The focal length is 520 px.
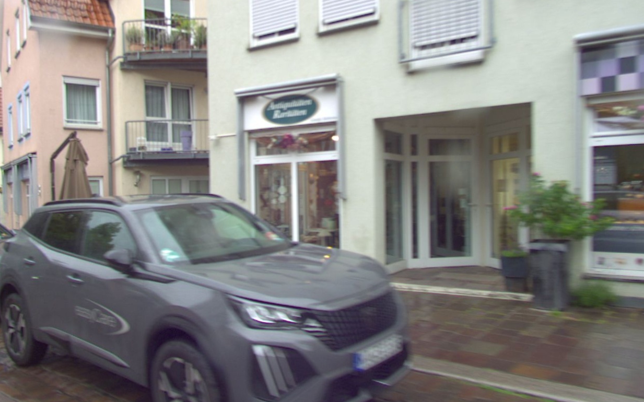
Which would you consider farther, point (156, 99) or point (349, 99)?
point (156, 99)

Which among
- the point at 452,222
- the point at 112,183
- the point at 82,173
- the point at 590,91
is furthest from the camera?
the point at 112,183

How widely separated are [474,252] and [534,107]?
2.82 metres

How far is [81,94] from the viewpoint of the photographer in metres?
14.7

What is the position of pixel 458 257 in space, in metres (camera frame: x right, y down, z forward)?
(2.29, 0.94, 9.19)

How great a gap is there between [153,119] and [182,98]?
131 cm

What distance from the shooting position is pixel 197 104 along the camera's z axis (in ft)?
52.5

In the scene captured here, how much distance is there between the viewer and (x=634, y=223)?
6322 mm

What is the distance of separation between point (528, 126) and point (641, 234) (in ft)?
7.85

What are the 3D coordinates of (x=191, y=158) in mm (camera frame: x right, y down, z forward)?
(-3689, -1171, 14357)

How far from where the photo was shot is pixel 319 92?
26.1 feet

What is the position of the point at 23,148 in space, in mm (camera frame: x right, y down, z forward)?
(-9691, -1658, 15955)

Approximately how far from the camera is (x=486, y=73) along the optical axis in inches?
269

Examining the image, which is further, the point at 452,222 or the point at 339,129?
the point at 452,222

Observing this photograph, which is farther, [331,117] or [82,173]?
[82,173]

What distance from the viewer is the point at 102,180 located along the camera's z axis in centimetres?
1474

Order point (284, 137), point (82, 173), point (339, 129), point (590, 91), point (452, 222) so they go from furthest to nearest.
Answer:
point (82, 173), point (452, 222), point (284, 137), point (339, 129), point (590, 91)

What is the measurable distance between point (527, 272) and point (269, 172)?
530 cm

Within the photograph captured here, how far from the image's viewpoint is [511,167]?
10.2 m

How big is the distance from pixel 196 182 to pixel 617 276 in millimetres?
12343

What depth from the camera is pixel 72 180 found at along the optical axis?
39.9ft

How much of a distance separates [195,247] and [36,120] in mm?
11537

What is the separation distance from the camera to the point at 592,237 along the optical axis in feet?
20.9
